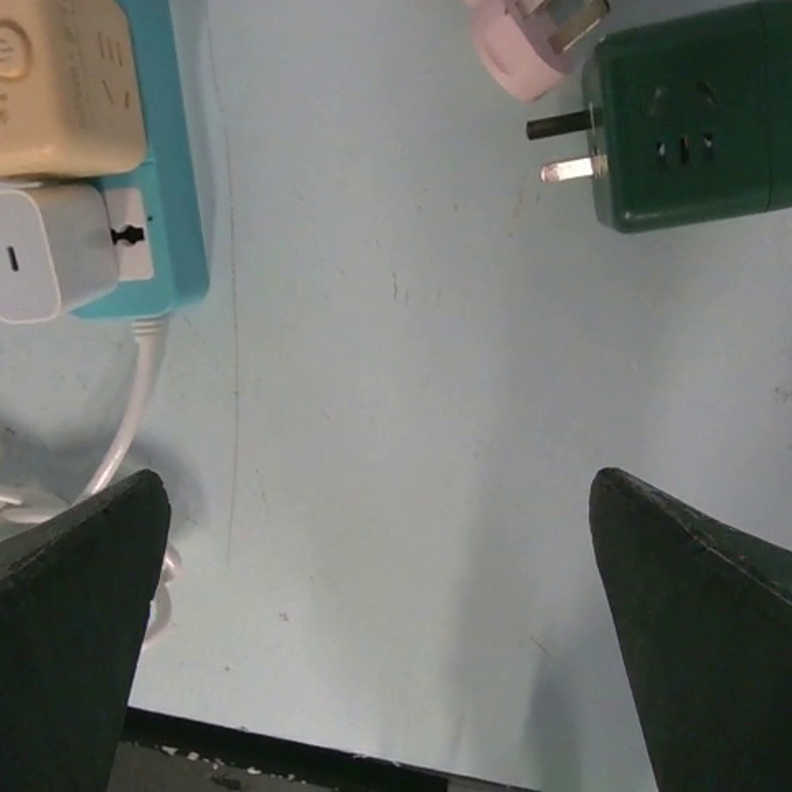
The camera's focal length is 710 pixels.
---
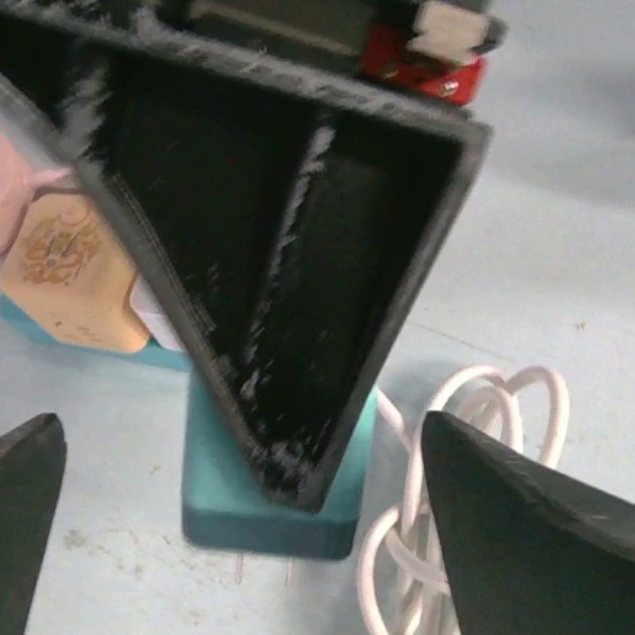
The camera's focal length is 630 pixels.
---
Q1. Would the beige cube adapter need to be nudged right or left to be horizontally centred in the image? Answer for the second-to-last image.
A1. right

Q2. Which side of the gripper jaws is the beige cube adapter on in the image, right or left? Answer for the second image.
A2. left

